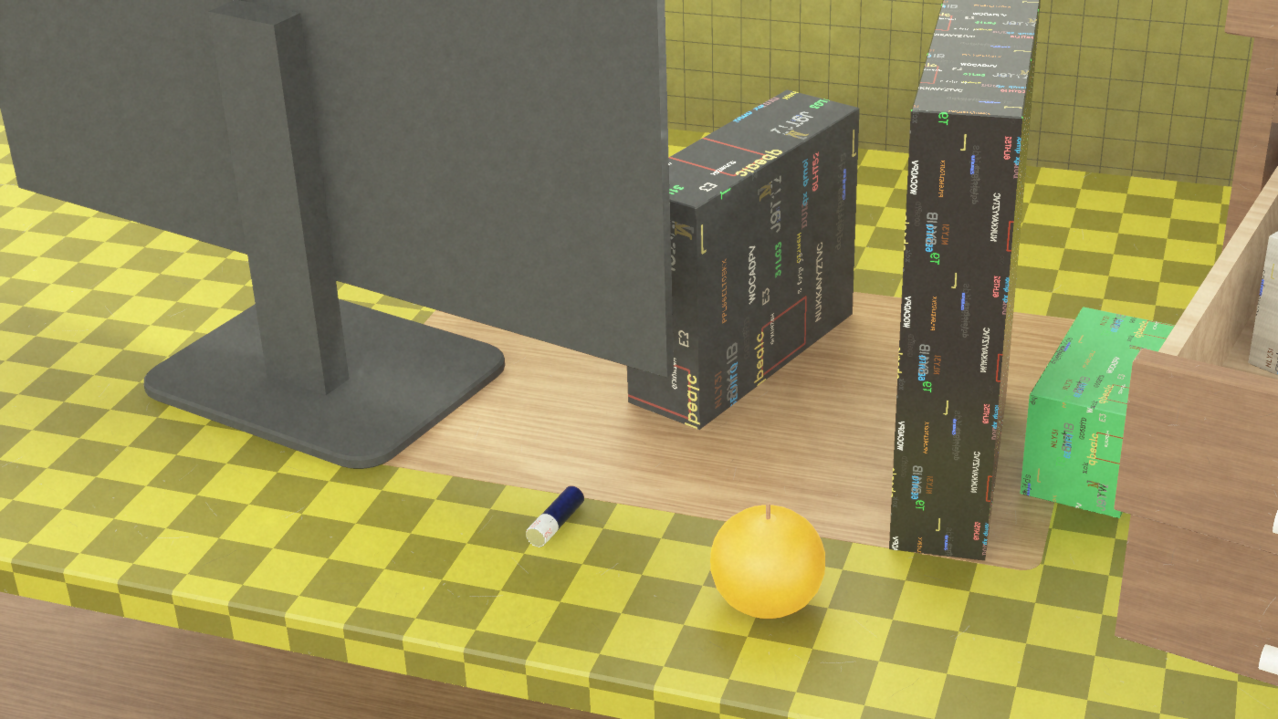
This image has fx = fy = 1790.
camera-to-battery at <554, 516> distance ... 110.6 centimetres
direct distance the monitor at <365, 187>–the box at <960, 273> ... 40.6 centimetres
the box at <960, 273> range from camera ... 98.1 centimetres
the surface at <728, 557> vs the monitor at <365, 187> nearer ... the surface at <728, 557>
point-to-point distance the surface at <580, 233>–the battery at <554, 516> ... 17.6 centimetres
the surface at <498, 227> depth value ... 111.9 centimetres
